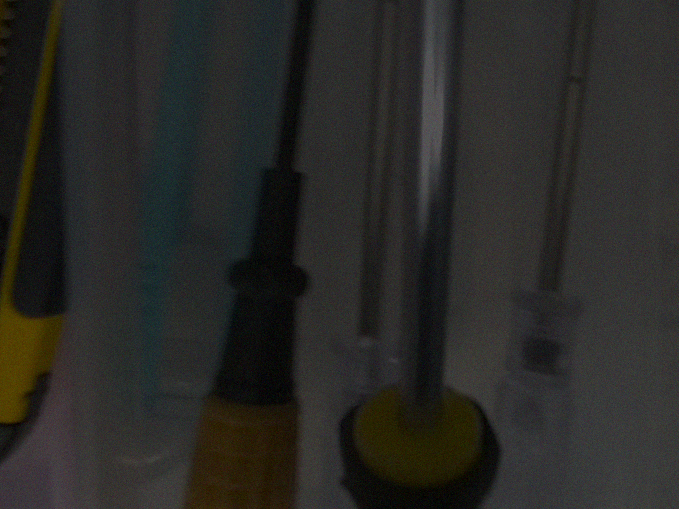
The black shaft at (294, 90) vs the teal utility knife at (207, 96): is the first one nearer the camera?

Yes.

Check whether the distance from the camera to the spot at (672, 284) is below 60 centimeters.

Yes.

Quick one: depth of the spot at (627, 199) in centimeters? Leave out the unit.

25.6

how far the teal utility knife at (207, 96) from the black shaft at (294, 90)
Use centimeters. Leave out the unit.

4.1

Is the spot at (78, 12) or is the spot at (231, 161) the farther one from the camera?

spot at (231, 161)

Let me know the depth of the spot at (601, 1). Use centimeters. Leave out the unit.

24.8

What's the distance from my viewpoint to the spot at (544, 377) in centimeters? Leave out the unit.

13.4

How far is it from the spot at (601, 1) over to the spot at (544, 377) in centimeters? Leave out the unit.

17.7

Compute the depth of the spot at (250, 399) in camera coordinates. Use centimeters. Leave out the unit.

12.8

